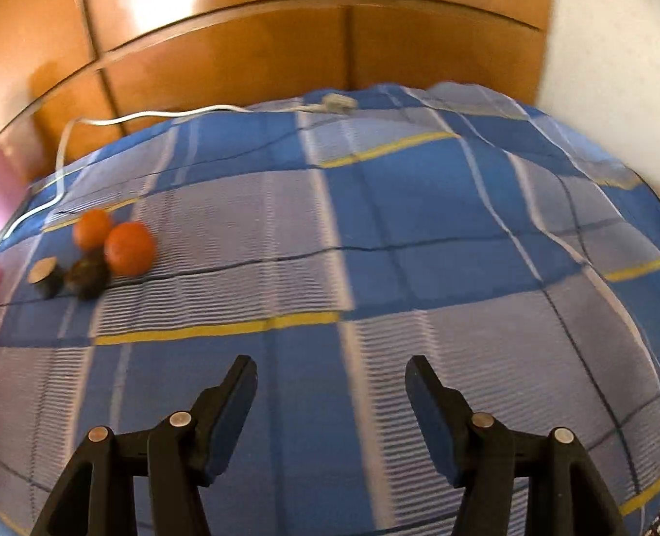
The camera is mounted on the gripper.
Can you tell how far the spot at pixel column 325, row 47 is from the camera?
34.7 centimetres from the camera.
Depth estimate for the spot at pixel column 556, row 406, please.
10.6 centimetres from the camera.
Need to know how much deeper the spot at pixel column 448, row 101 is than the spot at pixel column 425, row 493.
27.2 centimetres behind.
